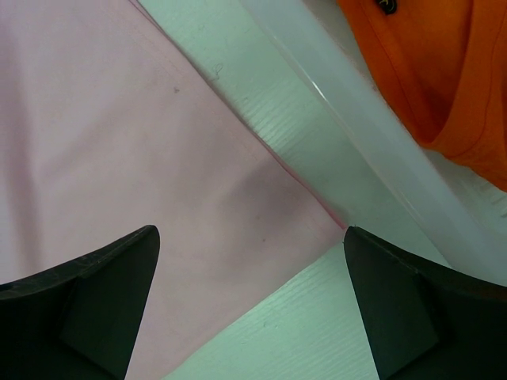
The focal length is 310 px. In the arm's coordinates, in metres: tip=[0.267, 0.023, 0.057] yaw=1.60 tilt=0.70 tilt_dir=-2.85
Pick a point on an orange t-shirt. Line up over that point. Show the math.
Orange t-shirt: pixel (436, 55)
Going straight down, the gripper lands at: (266, 200)
Gap right in the image: about 0.090 m
Gap up in the image: about 0.085 m
Image right, in the arm's axes = (cos(yaw), sin(yaw)) = (cos(1.60), sin(1.60)) = (-0.029, 1.000)
Image up, in the arm's axes = (-sin(yaw), cos(yaw)) = (-1.000, -0.029)
Move = gap right * image right + gap up * image up = 0.090 * (-0.029, 1.000) + 0.085 * (-1.000, -0.029) = (-0.088, 0.088) m
Goal = tip + move = (0.267, 0.023) + (-0.088, 0.088) = (0.179, 0.111) m
Distance to move = sqrt((-0.088)^2 + 0.088^2) = 0.124 m
Lined up already (within 0.02 m)? 0.124 >= 0.02, so no
